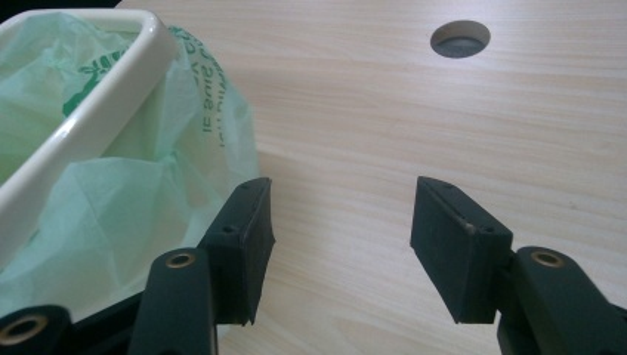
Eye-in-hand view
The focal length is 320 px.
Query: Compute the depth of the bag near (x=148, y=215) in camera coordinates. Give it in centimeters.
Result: It's about 13.7cm away.
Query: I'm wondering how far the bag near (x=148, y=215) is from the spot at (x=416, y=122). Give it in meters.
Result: Best guess: 0.207m.
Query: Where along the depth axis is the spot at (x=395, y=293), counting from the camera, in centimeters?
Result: About 20.5cm from the camera.
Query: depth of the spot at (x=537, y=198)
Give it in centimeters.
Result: 20.8cm.
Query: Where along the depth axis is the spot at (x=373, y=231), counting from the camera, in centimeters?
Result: Roughly 22.8cm.
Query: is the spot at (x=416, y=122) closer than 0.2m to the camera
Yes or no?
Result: no
